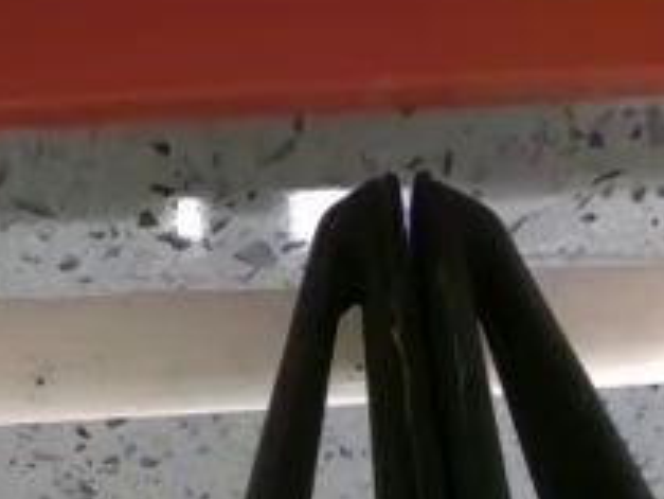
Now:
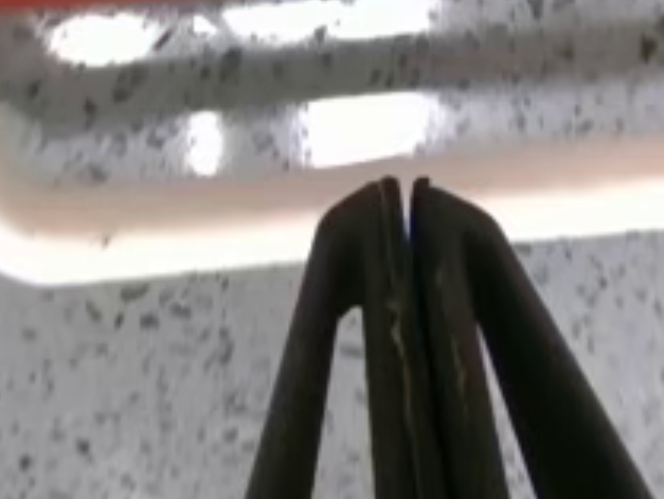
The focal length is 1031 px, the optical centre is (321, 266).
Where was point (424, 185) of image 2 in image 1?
on the gripper
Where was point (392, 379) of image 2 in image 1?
on the gripper
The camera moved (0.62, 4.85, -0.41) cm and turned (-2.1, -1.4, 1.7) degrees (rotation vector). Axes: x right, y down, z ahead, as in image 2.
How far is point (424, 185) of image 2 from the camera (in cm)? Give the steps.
Match in image 1: it moves with the camera, so can't triangulate
Depth ≈ 11.1 cm
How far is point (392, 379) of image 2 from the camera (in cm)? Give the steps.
Match in image 1: it moves with the camera, so can't triangulate
Depth ≈ 9.2 cm
